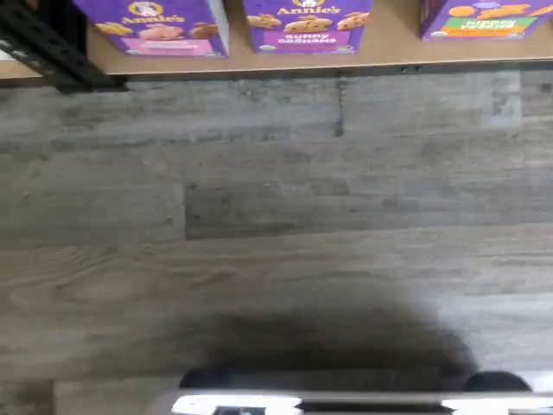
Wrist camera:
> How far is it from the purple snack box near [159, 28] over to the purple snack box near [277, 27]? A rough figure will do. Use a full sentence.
As the crow flies, the purple snack box near [159, 28] to the purple snack box near [277, 27] is 14 centimeters.
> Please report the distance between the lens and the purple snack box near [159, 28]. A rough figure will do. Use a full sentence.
The purple snack box near [159, 28] has a depth from the camera of 60 centimeters.
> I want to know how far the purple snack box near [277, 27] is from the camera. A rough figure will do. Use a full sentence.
Relative to the camera, the purple snack box near [277, 27] sits at a depth of 62 centimeters.
